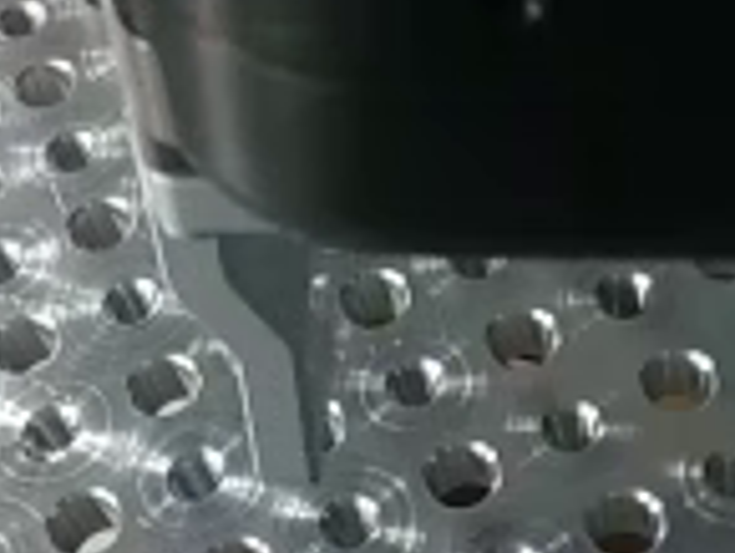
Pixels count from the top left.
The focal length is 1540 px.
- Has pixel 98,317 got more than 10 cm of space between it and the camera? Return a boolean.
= True
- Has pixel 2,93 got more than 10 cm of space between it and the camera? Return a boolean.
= True
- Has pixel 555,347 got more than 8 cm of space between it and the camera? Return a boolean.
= True
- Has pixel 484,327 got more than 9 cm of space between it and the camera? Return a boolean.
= True
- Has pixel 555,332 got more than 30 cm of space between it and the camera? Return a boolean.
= False
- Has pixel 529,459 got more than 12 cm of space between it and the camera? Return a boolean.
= True
